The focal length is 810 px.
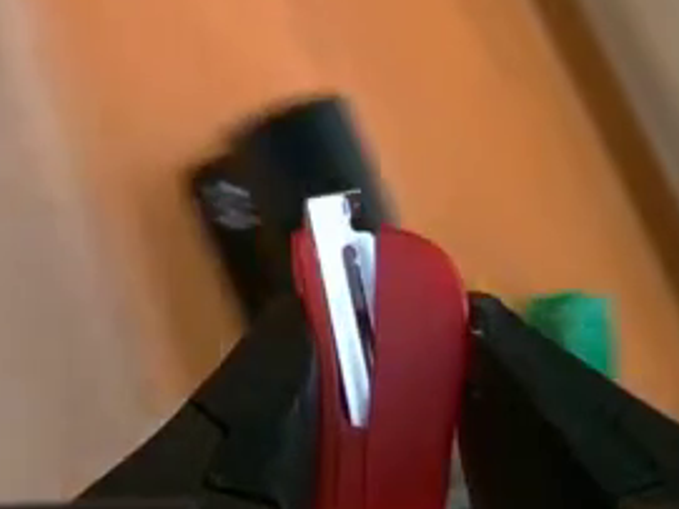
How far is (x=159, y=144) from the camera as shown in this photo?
0.231 meters

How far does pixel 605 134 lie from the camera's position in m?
0.283

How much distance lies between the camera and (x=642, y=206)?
10.91 inches

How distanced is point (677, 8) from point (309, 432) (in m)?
0.224

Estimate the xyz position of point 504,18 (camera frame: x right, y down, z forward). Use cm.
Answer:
(5.9, -8.5, 28.8)

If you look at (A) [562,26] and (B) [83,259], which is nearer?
(B) [83,259]

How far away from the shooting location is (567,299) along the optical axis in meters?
0.230

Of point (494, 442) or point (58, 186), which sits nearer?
point (494, 442)

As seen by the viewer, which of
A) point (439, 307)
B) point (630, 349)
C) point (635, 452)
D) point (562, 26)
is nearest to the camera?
point (635, 452)

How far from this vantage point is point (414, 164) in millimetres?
257

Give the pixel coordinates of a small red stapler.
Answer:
(382,394)

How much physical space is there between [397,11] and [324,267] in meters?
0.197

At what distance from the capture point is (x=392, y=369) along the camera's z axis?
92mm

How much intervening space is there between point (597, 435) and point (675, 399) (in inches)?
8.24

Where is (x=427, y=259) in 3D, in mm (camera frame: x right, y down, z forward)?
(10, 0, 97)

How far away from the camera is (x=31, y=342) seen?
20.4cm

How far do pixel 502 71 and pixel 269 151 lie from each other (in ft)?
0.419

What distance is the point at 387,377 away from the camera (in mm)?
92
